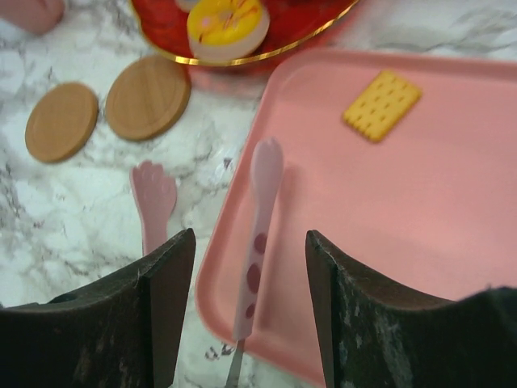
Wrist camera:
Input: To swap the round cookie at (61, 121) and the rectangular biscuit, which way should someone at the camera slide the round cookie, left or right?
Output: right
Input: For a grab at the centre of this view, which way would the grab be too far relative to the rectangular biscuit, right or left?
Output: left
Input: If you were aiming the camera, would you swing it right or left to put the pink mug dead centre?
Output: left
Input: If the two were slid sideways, each keeping its distance from the camera, until they overlapped in the picture, which of the rectangular biscuit or the round cookie would be on top?
Output: the rectangular biscuit
Input: If the camera moved only as far as the rectangular biscuit is away, would it still fall short of the pink mug?
Output: yes
Input: If a banner gradually covered the image from the bottom up, which of the pink mug or the round cookie would be hidden first?
Output: the round cookie
